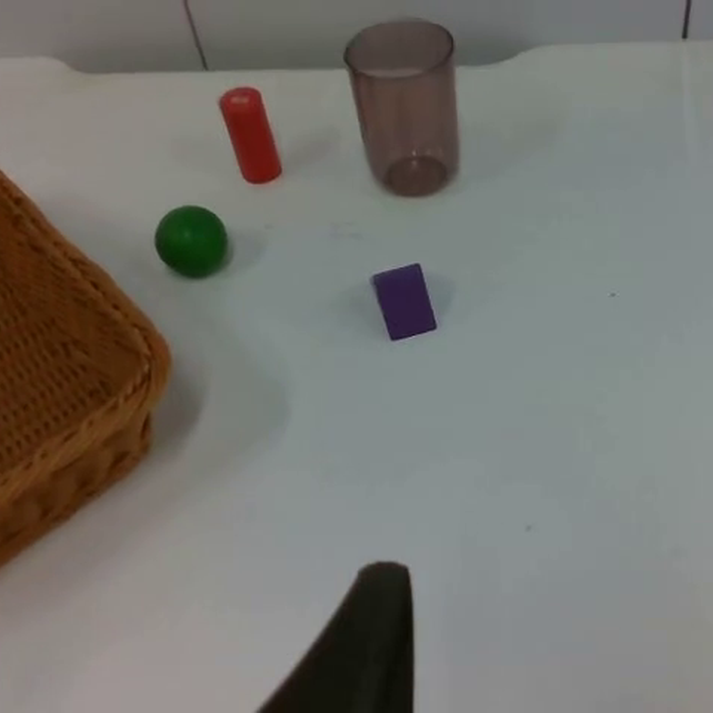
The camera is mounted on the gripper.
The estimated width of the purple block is 1 in.
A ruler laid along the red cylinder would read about 3 in.
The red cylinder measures 1 in across.
